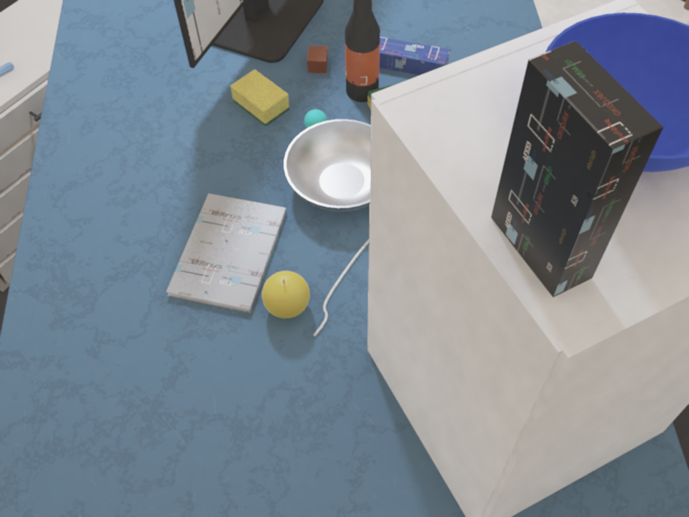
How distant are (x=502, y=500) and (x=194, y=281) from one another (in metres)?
0.566

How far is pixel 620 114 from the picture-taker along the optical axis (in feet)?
1.522

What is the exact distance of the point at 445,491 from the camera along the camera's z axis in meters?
1.016

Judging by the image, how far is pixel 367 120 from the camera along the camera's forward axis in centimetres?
138.1

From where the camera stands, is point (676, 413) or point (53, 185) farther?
point (53, 185)

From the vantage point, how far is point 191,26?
4.201 ft

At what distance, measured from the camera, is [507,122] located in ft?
2.271

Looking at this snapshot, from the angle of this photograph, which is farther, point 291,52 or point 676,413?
point 291,52

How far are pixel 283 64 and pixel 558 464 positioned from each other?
915 millimetres

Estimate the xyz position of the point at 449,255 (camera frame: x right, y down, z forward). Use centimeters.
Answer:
(9.3, -0.3, 68.7)

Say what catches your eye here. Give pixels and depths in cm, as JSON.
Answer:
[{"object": "sponge", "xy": [260, 98], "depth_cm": 136.2}, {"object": "block", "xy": [317, 59], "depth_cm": 142.8}]

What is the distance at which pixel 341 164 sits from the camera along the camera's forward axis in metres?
1.321

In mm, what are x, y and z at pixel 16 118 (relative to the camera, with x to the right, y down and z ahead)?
(-816, -349, 1926)

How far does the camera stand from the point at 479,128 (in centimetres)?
68.8

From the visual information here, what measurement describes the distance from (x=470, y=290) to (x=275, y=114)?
79.1 cm

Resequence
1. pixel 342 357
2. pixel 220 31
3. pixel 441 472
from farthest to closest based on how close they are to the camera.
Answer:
1. pixel 220 31
2. pixel 342 357
3. pixel 441 472

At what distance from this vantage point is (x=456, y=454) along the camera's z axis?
92.3 cm

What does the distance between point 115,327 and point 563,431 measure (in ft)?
2.269
